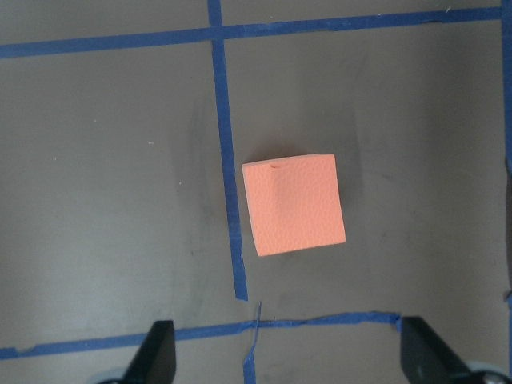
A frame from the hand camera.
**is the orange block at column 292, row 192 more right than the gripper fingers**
Yes.

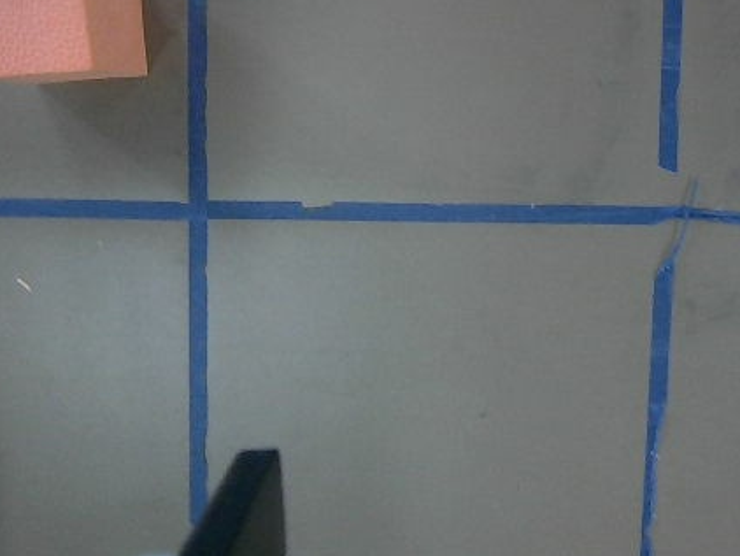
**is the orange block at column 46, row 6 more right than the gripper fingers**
No.

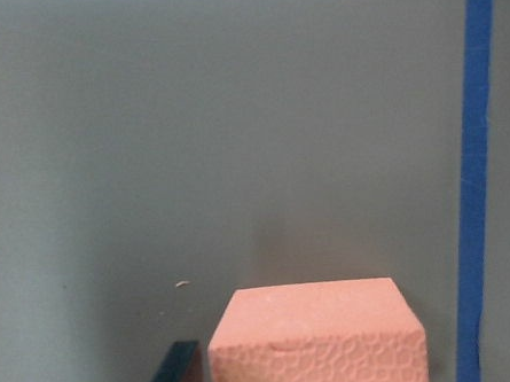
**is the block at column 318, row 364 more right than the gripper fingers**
No.

